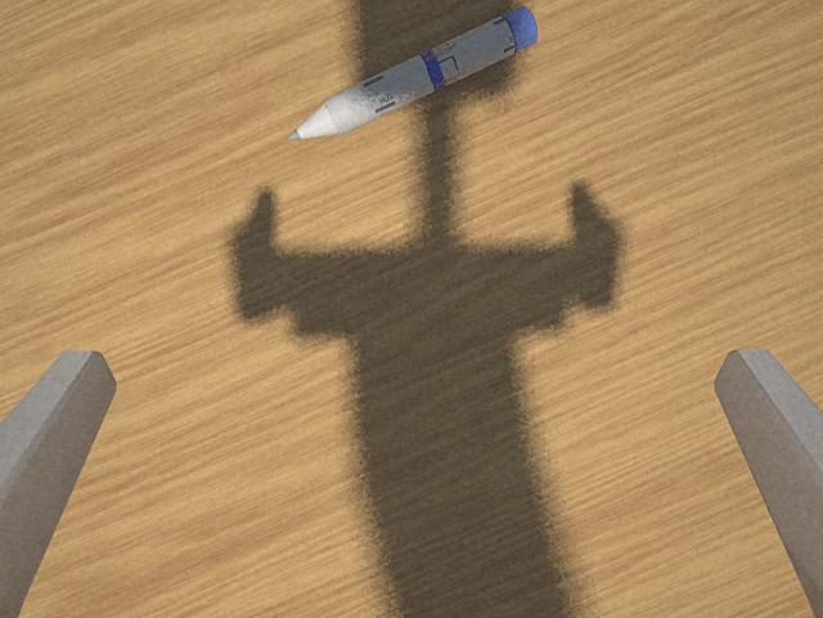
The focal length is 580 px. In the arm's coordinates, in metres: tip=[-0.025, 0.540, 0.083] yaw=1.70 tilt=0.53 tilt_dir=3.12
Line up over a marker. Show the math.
Marker: at (422, 75)
Where the gripper would land: (382, 260)
Gap right in the picture ≈ 0.017 m
Gap up in the picture ≈ 0.076 m
Picture right, in the arm's axes = (cos(yaw), sin(yaw)) = (cos(1.70), sin(1.70)) = (-0.129, 0.992)
Picture up, in the arm's axes = (-sin(yaw), cos(yaw)) = (-0.992, -0.129)
Move = gap right * picture right + gap up * picture up = 0.017 * (-0.129, 0.992) + 0.076 * (-0.992, -0.129) = (-0.078, 0.007) m
New position = tip + move = (-0.025, 0.540) + (-0.078, 0.007) = (-0.103, 0.547) m
Length of the move = sqrt((-0.078)^2 + 0.007^2) = 0.078 m
Already lined up (within 0.02 m)? 0.078 >= 0.02, so no
